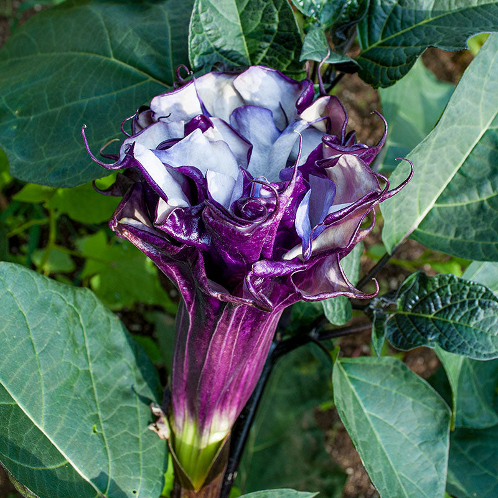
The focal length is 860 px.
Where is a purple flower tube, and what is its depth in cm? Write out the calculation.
Position in the image: (239, 228)
Edge pixels: (195, 489), (267, 69)
Size in the image = √((267 − 195)² + (489 − 69)²) = 426 px
Physical size ≈ 13.5 cm
Distance from the camera = focal length × physical size ÷ size in the image = 860 × 13.5 ÷ 426 = 27.3 cm
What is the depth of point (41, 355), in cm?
31.1
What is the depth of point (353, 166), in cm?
26.5
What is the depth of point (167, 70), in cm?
34.8
